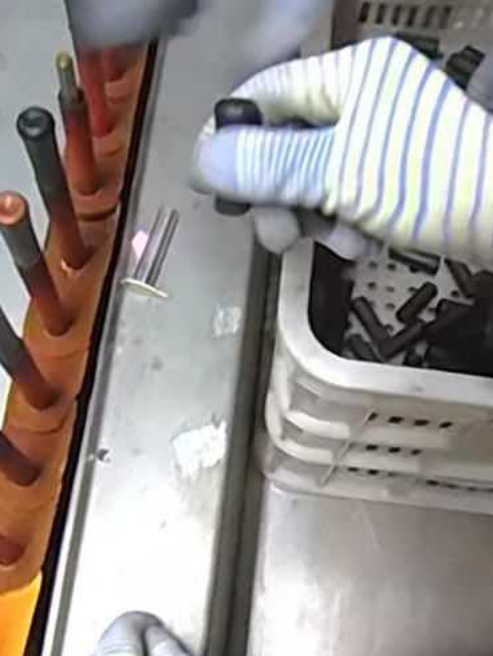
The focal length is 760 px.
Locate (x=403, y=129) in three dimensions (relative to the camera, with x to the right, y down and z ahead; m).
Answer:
(0.061, -0.077, 0.307)

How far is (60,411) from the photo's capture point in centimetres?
48.5

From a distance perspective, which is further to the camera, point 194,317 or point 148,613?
point 194,317

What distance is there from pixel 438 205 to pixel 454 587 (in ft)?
1.469

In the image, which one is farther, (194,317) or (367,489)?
(367,489)

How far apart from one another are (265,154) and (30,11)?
41.8cm

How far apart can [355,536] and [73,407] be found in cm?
29.5

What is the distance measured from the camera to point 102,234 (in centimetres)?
54.3

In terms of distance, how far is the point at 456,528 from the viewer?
0.660 metres

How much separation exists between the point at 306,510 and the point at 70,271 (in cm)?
29.5

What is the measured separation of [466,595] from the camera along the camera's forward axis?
2.115 ft

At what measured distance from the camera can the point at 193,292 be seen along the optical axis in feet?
1.784

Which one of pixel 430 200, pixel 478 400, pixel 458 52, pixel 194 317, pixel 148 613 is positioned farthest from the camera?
pixel 458 52

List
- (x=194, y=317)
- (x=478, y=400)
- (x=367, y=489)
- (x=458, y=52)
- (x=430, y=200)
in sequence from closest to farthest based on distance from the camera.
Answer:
(x=430, y=200) < (x=478, y=400) < (x=194, y=317) < (x=367, y=489) < (x=458, y=52)

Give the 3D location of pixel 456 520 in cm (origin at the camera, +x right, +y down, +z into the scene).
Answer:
(18.4, 16.9, 66.1)

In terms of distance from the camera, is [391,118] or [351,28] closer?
[391,118]

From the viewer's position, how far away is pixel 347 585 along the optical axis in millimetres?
637

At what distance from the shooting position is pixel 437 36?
85.4 centimetres

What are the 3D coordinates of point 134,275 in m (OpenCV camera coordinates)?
(-0.082, -0.038, 0.555)

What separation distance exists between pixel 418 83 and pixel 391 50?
1.7 centimetres

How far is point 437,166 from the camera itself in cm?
30.7

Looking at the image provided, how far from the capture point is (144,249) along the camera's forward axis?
55.7cm

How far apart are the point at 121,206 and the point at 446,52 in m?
0.469
